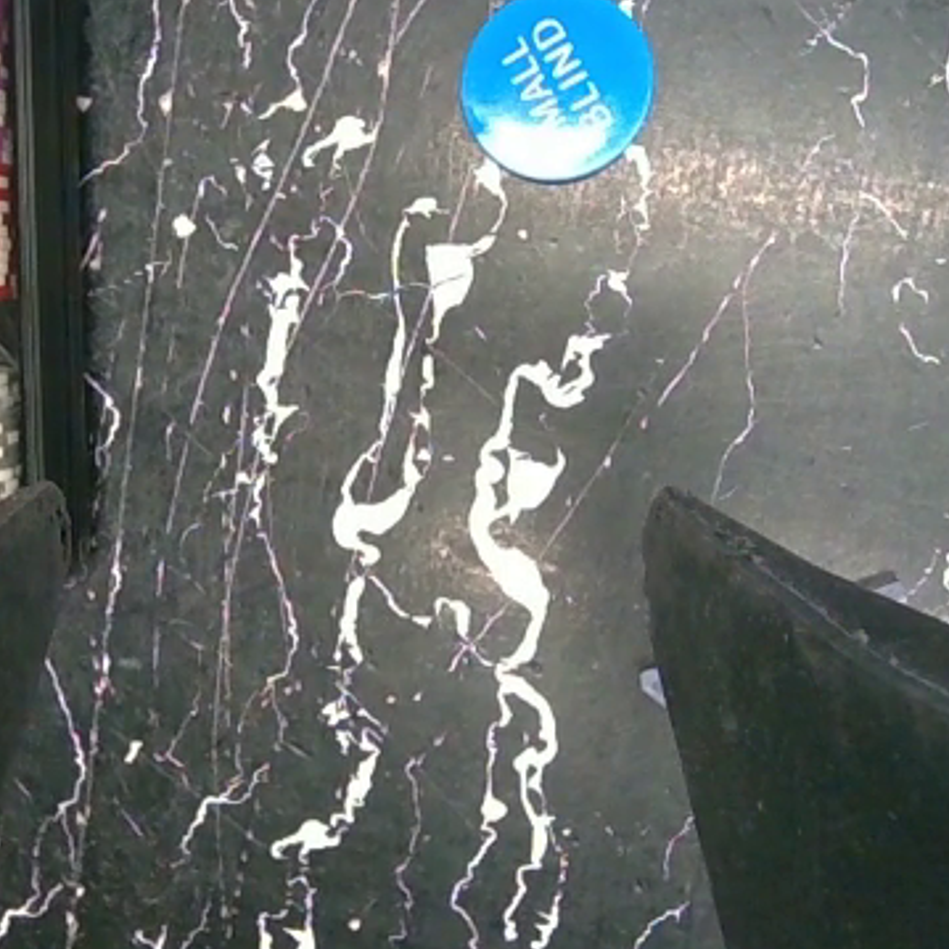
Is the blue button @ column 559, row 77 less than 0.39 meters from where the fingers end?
Yes.

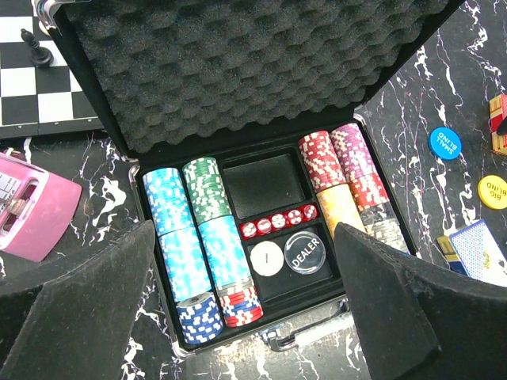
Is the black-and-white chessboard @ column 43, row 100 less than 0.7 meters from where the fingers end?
Yes.

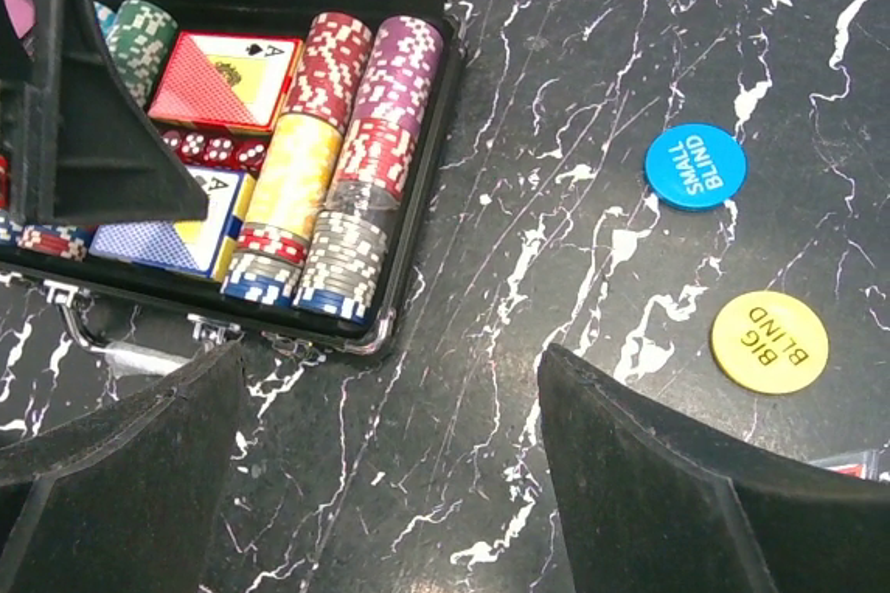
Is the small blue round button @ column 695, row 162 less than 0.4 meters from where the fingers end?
Yes.

